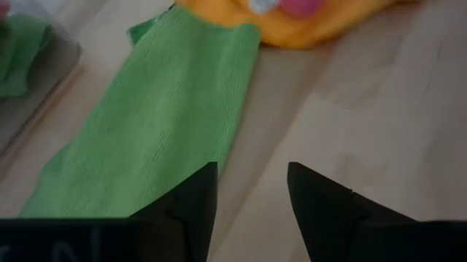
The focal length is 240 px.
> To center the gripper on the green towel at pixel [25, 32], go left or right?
Left.
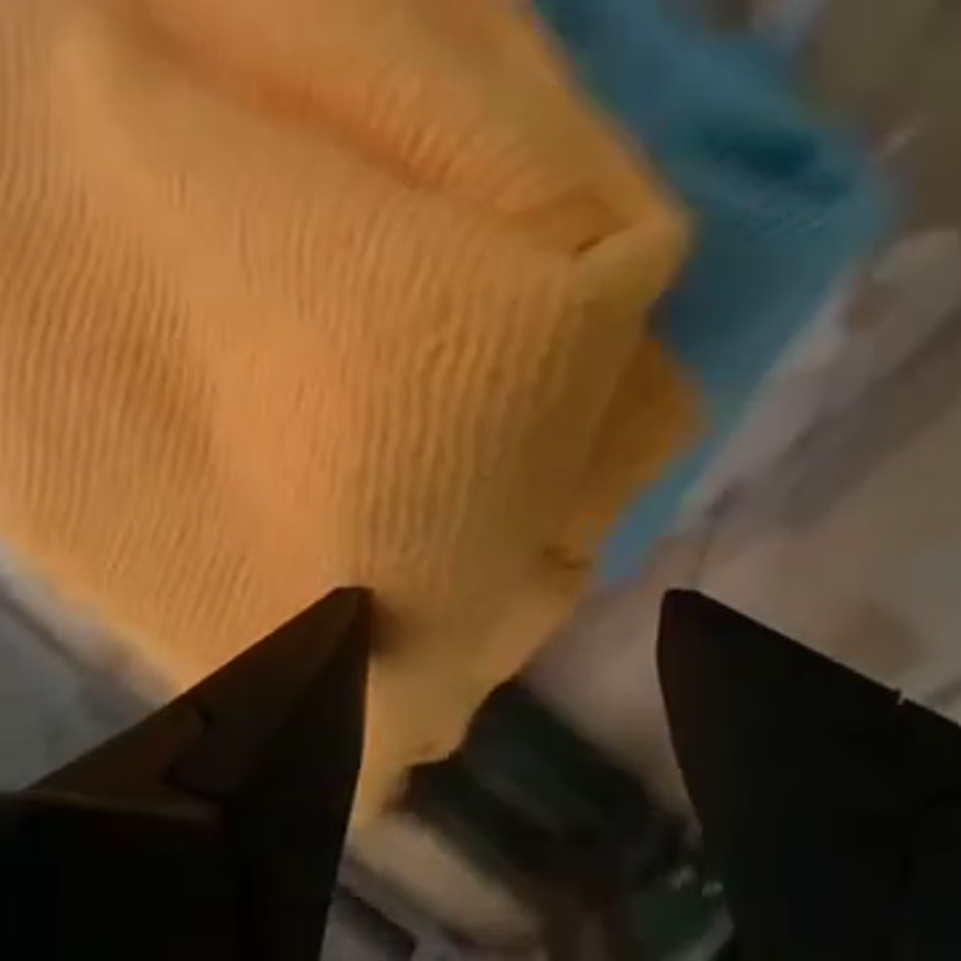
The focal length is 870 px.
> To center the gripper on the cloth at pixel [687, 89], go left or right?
Right.
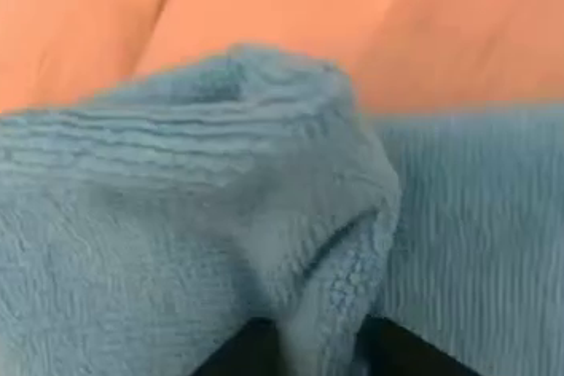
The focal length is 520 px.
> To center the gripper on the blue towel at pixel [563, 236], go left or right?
Right.
